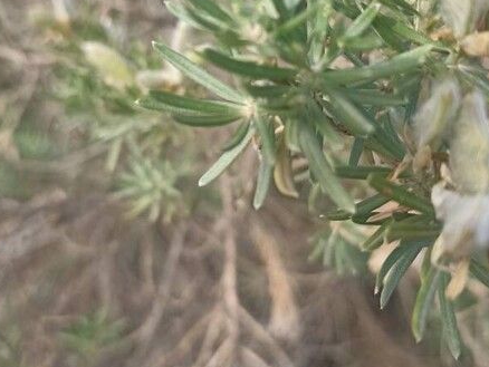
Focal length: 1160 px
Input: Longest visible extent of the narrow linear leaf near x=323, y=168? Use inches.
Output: ~0.7 inches.
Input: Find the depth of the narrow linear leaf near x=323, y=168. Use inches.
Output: ~8.5 inches.
